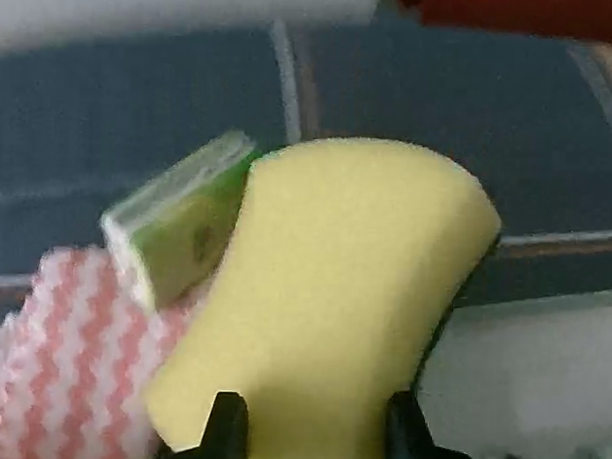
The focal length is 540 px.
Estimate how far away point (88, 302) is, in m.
0.207
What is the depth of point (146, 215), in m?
0.178
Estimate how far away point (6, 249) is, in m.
0.224
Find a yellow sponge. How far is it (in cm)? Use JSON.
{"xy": [354, 242], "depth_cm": 13.5}
